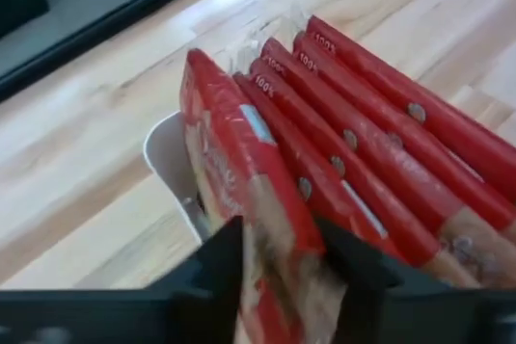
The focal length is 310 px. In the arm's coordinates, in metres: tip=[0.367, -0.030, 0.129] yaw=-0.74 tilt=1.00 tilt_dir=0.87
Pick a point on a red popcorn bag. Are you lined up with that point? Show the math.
Red popcorn bag: pixel (413, 138)
Spot straight below the gripper: (274, 227)
Error right in the image ≈ 0.063 m
Error up in the image ≈ 0.042 m
Image right, in the arm's axes = (cos(yaw), sin(yaw)) = (cos(-0.74), sin(-0.74)) = (0.738, -0.674)
Image up, in the arm's axes = (-sin(yaw), cos(yaw)) = (0.674, 0.738)
Move = error right × image right + error up × image up = 0.063 × (0.738, -0.674) + 0.042 × (0.674, 0.738) = (0.075, -0.011) m
Target = tip + move = (0.367, -0.030) + (0.075, -0.011) = (0.442, -0.041) m
Length of the move = √(0.075² + (-0.011)²) = 0.076 m
Lined up (within 0.02 m)? 0.076 ≥ 0.02, so no
